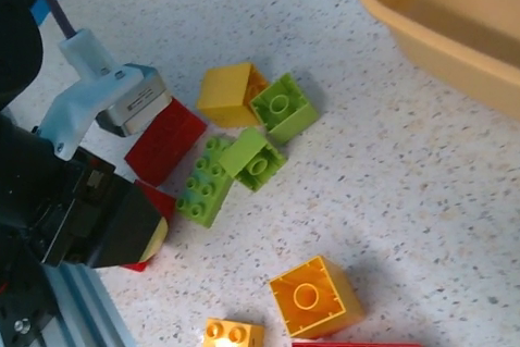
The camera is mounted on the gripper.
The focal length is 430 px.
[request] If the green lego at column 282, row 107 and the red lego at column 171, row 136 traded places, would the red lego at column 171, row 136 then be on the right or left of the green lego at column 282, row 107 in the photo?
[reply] right
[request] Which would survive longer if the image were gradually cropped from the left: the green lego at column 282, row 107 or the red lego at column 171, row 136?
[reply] the green lego
